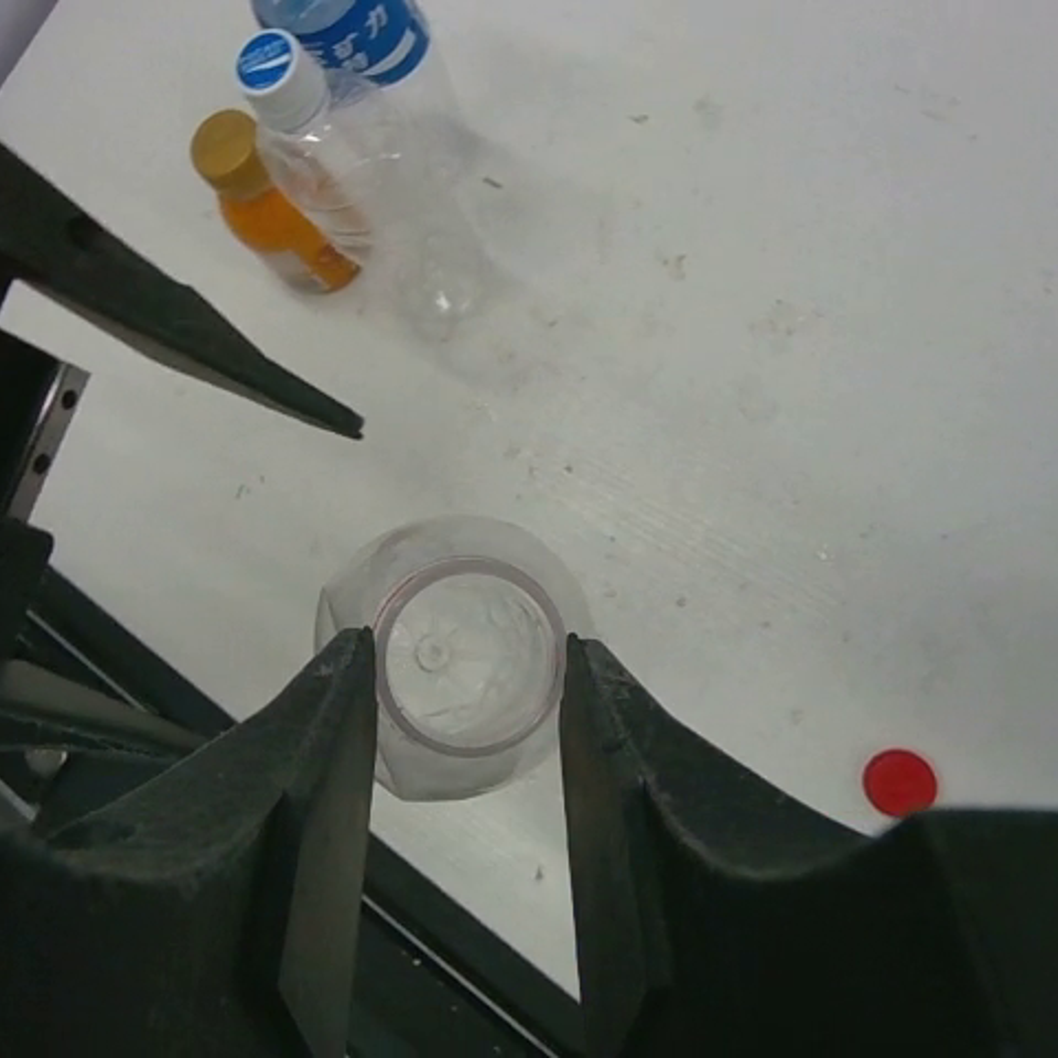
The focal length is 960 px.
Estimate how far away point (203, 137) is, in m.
0.491
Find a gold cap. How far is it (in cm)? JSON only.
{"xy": [223, 153], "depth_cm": 48.5}
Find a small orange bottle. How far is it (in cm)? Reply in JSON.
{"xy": [270, 225], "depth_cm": 51.9}
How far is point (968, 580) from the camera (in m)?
0.459
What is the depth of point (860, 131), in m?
0.518
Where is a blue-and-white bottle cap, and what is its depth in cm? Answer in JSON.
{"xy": [276, 71], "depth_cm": 37.0}
